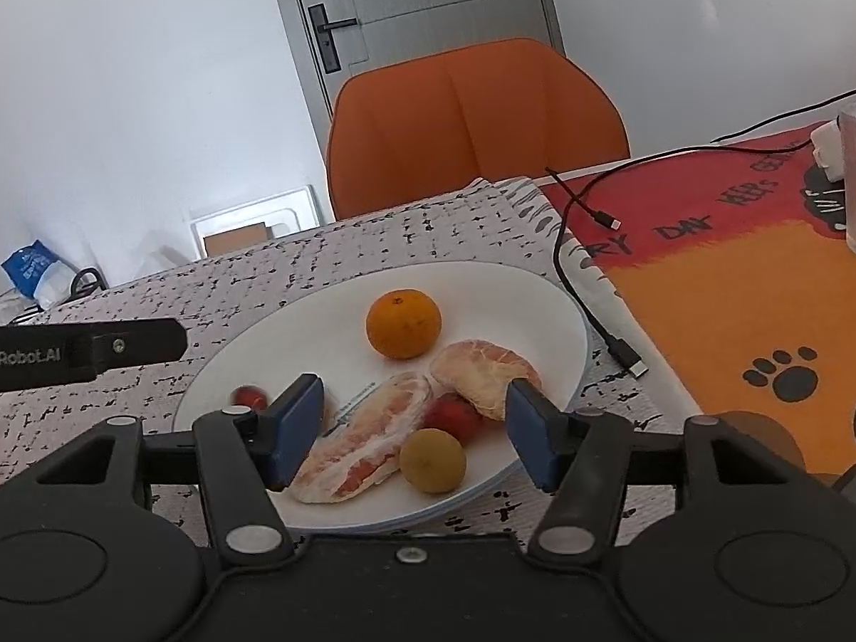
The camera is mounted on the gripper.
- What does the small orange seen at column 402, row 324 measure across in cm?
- About 4.2 cm
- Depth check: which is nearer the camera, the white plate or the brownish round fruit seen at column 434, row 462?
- The brownish round fruit
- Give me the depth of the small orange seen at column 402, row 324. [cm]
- About 29.1 cm
